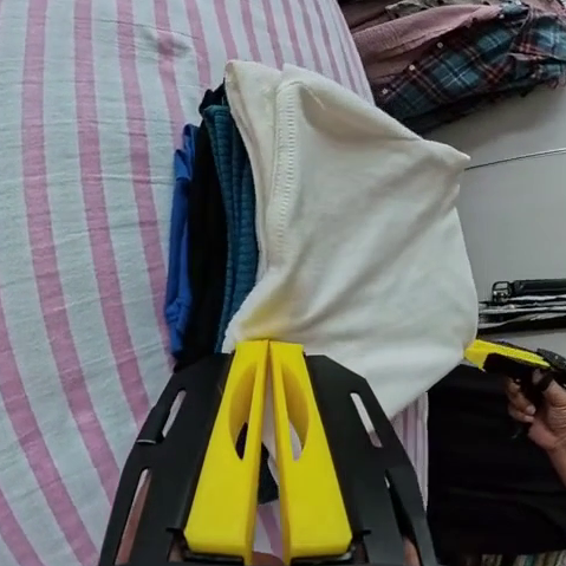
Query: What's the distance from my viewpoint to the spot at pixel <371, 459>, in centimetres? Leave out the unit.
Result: 7.3
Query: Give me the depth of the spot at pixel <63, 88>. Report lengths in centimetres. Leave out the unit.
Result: 14.7
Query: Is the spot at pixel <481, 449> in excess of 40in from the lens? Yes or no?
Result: No
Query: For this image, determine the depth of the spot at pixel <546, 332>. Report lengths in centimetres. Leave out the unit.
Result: 69.0
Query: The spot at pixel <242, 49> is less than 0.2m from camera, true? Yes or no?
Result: No
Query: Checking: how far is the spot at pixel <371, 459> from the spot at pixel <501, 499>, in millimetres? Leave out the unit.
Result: 973
